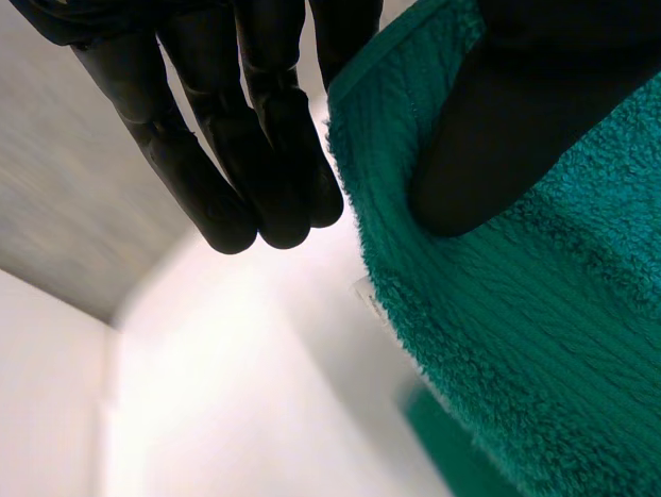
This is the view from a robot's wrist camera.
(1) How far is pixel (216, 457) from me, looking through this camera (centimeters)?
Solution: About 29.6 centimeters.
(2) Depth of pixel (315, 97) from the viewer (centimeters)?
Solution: About 55.4 centimeters.
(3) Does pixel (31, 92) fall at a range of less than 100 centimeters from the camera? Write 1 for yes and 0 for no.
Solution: 1
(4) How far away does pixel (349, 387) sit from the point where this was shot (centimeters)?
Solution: About 26.6 centimeters.
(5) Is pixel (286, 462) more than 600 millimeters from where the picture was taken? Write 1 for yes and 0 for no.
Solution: 0
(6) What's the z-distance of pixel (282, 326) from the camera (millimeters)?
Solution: About 329 millimeters.
